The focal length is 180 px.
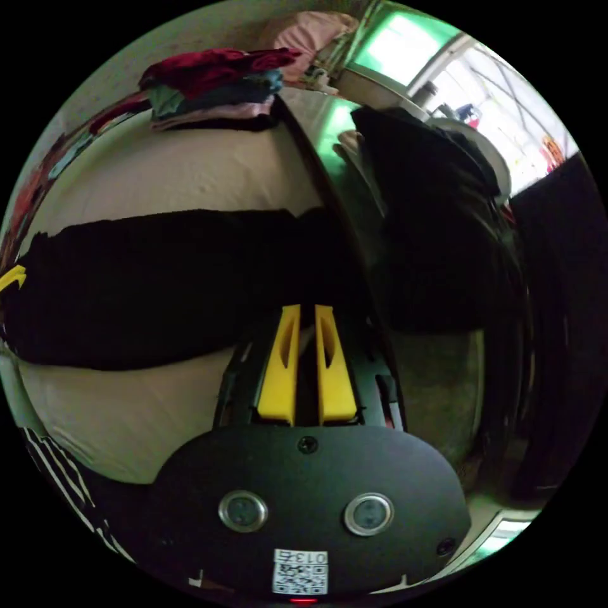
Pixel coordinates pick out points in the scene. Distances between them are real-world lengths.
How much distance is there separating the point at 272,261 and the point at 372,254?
5.39 inches

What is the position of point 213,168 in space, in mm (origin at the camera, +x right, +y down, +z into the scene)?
(-173, -263, 242)

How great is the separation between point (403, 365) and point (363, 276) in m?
0.135

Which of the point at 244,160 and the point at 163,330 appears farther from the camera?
the point at 244,160

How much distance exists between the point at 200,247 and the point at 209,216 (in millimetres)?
54

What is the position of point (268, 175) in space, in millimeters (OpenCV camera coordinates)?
(-71, -250, 270)

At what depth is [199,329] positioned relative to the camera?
201 millimetres

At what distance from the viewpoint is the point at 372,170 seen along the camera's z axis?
0.221 m

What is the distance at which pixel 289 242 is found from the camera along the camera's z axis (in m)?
0.250

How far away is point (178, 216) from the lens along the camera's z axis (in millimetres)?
206

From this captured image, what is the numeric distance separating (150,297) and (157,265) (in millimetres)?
46

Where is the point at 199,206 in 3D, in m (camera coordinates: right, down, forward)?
(-0.169, -0.164, 0.223)

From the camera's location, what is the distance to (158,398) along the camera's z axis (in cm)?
16.7

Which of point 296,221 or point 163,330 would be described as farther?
point 296,221

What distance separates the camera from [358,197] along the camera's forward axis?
238mm

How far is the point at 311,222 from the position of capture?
265mm

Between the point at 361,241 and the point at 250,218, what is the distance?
0.167m

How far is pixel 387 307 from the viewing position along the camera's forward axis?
0.711 feet

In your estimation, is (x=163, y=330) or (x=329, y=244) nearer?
(x=163, y=330)

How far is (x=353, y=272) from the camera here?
0.781 feet

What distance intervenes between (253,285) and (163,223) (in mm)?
178
